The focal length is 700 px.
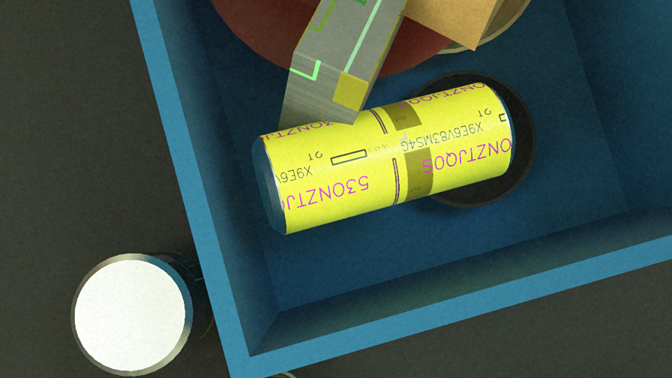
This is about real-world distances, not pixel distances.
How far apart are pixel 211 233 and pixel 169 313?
12.7cm

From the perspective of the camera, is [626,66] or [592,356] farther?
[592,356]

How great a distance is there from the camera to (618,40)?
480 mm

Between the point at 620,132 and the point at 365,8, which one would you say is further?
the point at 620,132

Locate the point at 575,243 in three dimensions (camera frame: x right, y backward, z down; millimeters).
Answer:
(139, -404, 32)

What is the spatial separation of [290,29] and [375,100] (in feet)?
0.31

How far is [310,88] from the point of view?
0.34 m

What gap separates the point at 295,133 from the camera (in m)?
0.35

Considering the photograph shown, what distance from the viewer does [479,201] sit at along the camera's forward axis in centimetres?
50.9

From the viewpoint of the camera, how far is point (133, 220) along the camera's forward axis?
53.3 cm

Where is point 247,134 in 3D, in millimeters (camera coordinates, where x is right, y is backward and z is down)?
(-69, -537, -42)

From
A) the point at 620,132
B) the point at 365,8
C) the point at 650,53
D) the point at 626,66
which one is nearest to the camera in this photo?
the point at 365,8

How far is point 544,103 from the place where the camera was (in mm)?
544

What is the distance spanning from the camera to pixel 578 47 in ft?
1.79

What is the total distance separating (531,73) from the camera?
54.5 cm

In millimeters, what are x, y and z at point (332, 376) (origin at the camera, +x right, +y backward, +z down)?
(-3, -527, 141)

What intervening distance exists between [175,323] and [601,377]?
32.4 centimetres

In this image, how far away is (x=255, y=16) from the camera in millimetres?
481

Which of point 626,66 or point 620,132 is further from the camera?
point 620,132

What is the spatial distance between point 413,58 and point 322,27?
0.15 metres

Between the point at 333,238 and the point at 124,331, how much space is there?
0.17 meters

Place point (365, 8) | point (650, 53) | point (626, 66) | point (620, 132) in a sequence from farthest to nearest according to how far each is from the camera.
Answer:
1. point (620, 132)
2. point (626, 66)
3. point (650, 53)
4. point (365, 8)

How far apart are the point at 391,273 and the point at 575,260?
220mm
